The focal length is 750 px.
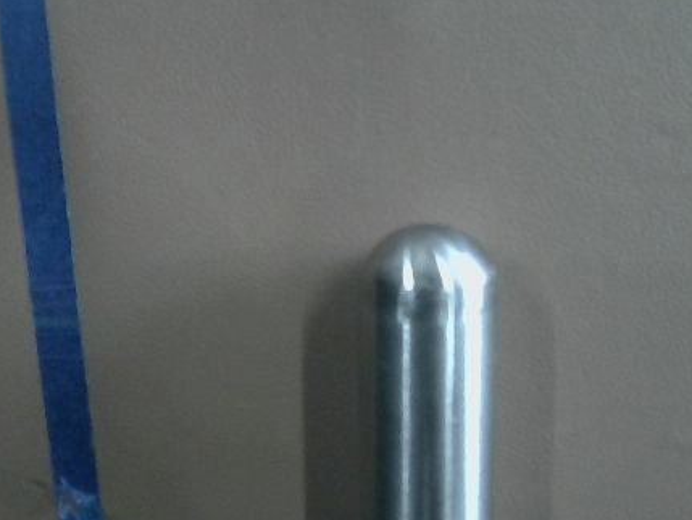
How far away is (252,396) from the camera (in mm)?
155

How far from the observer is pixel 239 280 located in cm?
14.9

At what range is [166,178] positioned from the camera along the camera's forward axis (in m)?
0.15

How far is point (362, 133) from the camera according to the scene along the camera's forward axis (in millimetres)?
140

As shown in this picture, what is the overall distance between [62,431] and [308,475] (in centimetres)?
5.3

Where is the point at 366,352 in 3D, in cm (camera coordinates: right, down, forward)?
(0.4, 1.8, 14.5)

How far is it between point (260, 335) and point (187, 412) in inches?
0.91

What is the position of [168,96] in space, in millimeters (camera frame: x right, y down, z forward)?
(-33, -31, 142)

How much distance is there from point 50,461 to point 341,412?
0.06 m

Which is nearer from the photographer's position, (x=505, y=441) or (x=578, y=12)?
(x=578, y=12)

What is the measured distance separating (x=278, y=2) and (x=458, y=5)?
0.03m

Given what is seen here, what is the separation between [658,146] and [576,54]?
2.3cm

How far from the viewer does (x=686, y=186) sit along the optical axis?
0.14 metres

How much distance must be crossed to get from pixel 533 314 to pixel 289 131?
2.31 inches

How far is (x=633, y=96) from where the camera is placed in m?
0.13

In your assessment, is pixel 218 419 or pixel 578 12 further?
pixel 218 419

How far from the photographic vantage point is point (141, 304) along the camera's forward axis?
0.15 meters

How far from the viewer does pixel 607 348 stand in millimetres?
145

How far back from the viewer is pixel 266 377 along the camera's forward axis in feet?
0.50

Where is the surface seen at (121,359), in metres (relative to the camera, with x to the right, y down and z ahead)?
(-0.046, 0.020, 0.156)
